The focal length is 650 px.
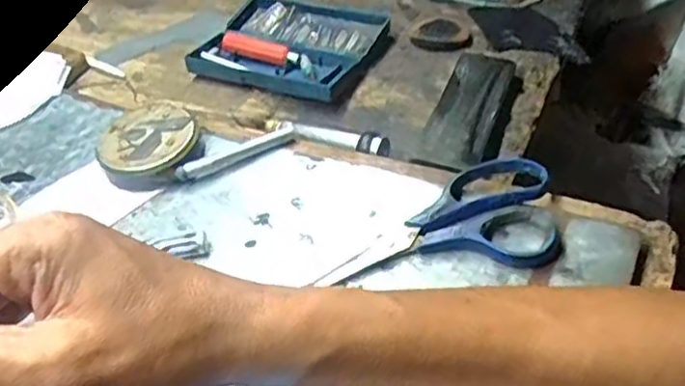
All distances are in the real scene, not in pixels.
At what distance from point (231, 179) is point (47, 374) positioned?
273 millimetres

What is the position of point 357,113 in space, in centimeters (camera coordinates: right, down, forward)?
(1.3, -6.8, 55.6)

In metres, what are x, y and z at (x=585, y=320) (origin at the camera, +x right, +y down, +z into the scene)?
(0.101, 0.053, 0.272)

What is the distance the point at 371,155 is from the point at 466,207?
0.097 m

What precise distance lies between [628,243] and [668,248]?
25 millimetres

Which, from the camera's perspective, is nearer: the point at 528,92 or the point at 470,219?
the point at 470,219

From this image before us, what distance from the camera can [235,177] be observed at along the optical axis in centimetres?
48.0

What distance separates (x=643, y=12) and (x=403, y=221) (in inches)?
26.41

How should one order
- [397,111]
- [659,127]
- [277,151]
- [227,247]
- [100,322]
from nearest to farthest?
1. [100,322]
2. [227,247]
3. [277,151]
4. [397,111]
5. [659,127]

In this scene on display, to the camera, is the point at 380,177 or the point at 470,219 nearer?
the point at 470,219

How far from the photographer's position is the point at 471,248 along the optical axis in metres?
0.394

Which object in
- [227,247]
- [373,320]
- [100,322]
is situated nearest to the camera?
[100,322]

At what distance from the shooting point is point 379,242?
0.413 meters

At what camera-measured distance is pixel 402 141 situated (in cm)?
51.3

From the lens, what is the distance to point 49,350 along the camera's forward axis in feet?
0.703

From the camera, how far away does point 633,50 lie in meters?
0.924

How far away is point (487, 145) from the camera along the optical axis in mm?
501

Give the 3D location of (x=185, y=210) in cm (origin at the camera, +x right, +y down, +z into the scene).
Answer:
(-11.2, 1.3, 46.4)

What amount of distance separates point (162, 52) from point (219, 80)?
98 millimetres

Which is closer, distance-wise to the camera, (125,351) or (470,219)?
(125,351)

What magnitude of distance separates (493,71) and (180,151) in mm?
271

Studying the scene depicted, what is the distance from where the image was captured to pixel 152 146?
48.4cm

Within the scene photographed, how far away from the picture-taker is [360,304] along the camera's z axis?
25.8 cm
